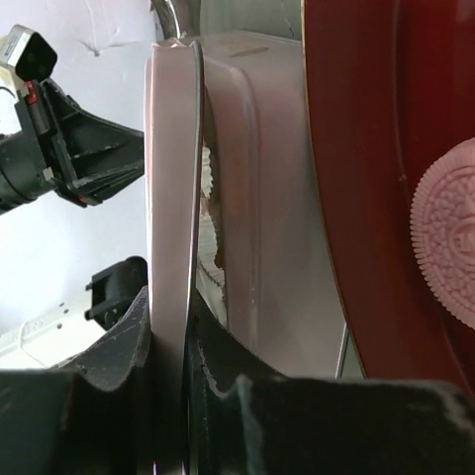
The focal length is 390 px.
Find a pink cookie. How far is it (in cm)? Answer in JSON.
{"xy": [455, 212], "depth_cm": 9.2}
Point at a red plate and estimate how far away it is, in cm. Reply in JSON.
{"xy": [405, 73], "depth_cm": 10.7}
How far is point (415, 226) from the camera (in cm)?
10.7
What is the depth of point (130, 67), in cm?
65.8
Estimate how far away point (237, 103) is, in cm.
12.1
